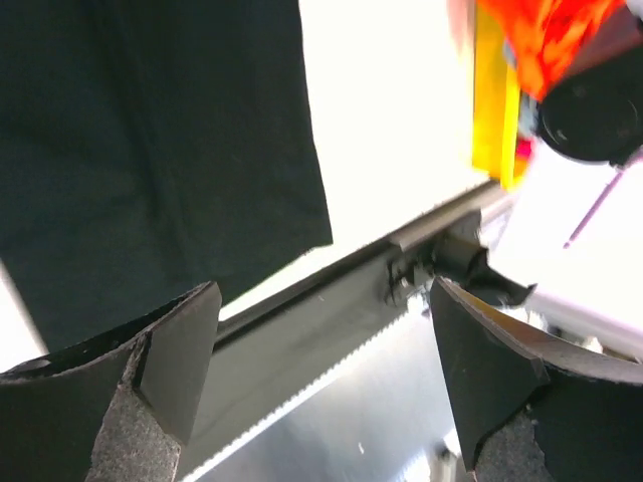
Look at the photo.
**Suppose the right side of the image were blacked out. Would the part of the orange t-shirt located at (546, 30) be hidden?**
yes

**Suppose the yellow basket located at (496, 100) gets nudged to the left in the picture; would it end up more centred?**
yes

